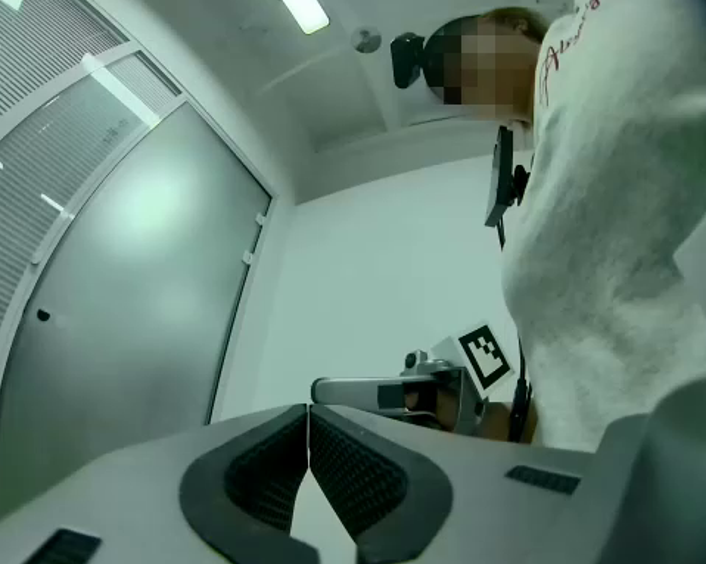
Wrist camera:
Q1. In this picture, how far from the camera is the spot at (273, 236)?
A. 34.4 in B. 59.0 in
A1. B. 59.0 in

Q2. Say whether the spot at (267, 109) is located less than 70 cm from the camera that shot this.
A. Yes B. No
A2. B. No

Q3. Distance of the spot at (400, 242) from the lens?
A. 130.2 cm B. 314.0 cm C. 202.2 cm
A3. A. 130.2 cm

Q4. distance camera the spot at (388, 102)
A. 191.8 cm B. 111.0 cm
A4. A. 191.8 cm

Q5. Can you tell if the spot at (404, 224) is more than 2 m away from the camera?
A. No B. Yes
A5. A. No

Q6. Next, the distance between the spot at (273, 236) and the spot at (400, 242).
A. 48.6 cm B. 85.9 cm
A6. B. 85.9 cm

